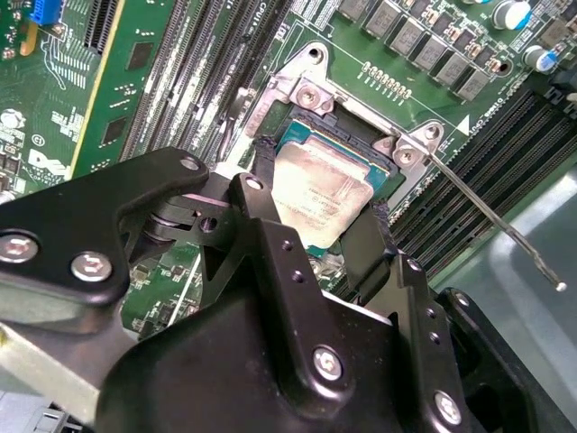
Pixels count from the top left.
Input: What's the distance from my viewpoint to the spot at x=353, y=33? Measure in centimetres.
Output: 12.4 centimetres.
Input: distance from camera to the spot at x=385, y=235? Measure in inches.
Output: 5.2 inches.
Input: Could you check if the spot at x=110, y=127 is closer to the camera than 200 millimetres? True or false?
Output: True.
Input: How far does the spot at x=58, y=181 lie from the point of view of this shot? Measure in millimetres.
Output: 161 millimetres.
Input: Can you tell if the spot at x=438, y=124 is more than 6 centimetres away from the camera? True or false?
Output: True.
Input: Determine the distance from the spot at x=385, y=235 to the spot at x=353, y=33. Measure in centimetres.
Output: 7.3 centimetres.
